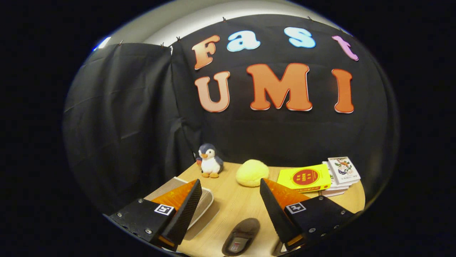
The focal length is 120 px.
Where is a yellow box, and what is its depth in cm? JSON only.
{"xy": [304, 177], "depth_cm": 43.6}
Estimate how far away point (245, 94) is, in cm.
70.6
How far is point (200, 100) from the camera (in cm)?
91.2
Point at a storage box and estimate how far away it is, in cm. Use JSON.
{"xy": [203, 203], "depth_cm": 33.1}
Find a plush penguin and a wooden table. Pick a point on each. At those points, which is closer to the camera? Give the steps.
Plush penguin: pixel (210, 160), depth ≈ 66.6 cm
Wooden table: pixel (231, 203), depth ≈ 44.4 cm
Comparison: 44.4 < 66.6
Answer: wooden table
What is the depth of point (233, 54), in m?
0.64
